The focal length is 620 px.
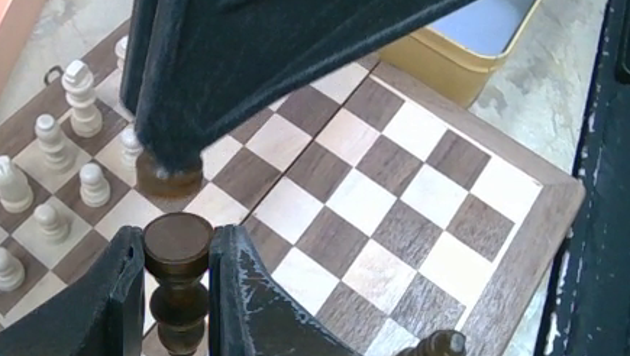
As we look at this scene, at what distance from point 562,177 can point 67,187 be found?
28.7 cm

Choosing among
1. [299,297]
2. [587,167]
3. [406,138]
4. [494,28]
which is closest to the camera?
[299,297]

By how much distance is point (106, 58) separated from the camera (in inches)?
14.45

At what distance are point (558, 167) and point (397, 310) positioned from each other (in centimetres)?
14.1

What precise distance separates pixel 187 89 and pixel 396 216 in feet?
0.82

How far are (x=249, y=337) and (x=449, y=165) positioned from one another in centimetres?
31.0

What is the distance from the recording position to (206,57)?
0.388 ft

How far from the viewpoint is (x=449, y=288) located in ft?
1.13

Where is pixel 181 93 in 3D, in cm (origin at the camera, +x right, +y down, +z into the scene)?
(-2.6, -1.7, 12.0)

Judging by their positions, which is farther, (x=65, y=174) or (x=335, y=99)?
(x=335, y=99)

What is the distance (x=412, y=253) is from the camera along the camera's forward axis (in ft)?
1.14

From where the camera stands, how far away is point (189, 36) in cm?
11.5

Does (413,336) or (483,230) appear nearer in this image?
(413,336)

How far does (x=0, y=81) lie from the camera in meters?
0.36

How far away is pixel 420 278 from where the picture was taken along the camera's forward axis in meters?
0.34

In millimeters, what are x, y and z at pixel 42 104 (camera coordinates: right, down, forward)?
(-159, -42, 343)

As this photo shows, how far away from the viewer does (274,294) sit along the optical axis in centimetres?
10.3

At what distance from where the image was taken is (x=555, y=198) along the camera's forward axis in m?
0.38

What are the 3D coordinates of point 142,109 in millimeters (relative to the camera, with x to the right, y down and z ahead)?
(-34, -14, 120)

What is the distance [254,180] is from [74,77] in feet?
0.37

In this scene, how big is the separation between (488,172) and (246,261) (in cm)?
28.7

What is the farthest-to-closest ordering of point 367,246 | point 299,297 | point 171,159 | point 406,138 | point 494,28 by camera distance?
point 494,28
point 406,138
point 367,246
point 299,297
point 171,159

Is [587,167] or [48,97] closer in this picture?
[48,97]
